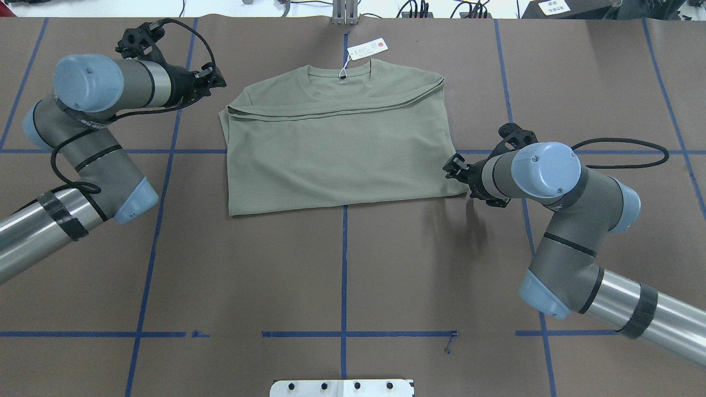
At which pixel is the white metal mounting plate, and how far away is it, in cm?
(374, 387), 70.8 cm
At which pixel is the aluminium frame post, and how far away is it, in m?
(345, 12), 0.991 m
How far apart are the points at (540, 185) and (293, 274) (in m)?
0.501
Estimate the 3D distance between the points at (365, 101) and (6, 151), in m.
0.840
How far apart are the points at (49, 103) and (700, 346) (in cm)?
93.5
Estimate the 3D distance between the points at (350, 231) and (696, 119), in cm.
88.6
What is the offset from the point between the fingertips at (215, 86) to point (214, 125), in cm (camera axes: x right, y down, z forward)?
-3.8, 6.5, 9.6
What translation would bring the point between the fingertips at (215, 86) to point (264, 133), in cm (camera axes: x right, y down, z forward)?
9.0, 8.9, 6.2
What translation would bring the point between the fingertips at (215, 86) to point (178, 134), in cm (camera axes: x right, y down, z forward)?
-11.5, 9.0, 7.8
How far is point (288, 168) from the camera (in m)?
0.860
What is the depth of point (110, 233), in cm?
82.3
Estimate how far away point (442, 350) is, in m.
0.750
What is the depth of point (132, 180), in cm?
61.0
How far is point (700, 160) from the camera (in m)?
0.901
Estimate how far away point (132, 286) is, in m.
0.787
